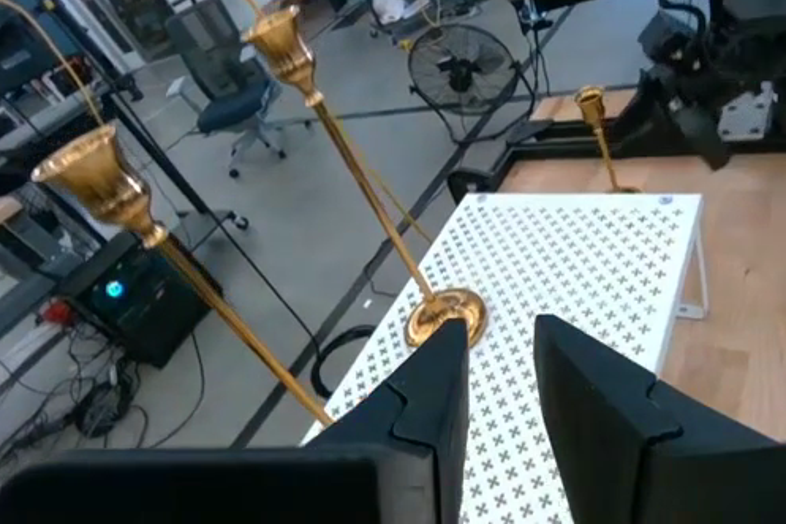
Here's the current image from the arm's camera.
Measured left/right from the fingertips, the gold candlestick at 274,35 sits 9.4 centimeters to the left.
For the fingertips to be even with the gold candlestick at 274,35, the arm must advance 16.6 centimeters.
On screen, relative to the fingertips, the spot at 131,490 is lower.
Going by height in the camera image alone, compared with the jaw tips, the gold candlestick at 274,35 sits higher.
